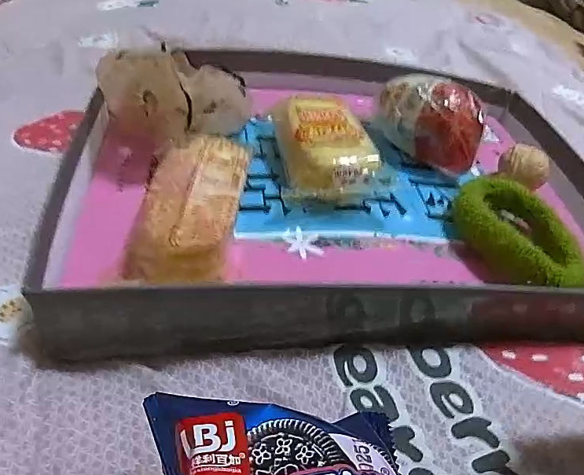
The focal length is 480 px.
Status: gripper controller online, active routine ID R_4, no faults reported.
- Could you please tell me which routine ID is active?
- R_4
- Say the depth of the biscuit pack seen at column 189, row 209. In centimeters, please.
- ~19.0 centimeters.
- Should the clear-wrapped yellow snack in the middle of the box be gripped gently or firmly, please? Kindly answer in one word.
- Gently
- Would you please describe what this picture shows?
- A shallow box lid holding wrapped snacks, a fuzzy green ring and a few other small items rests on a patterned sheet, with a blue snack packet in front of it.
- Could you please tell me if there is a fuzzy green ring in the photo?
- Yes, there is.
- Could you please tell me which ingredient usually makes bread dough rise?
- Yeast
